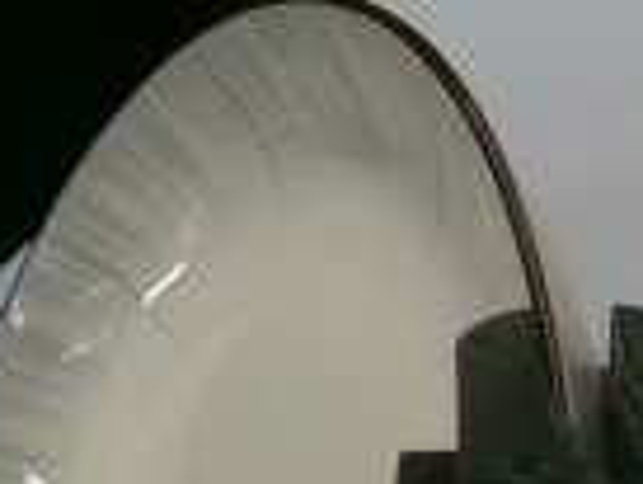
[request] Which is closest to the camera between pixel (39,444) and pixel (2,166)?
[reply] pixel (39,444)
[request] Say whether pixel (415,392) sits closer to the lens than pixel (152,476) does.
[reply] yes
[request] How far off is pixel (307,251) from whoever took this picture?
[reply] Roughly 190 mm from the viewpoint.
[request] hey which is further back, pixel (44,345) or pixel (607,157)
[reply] That's pixel (607,157).
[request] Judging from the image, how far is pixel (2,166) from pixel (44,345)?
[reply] Best guess: 918 mm.
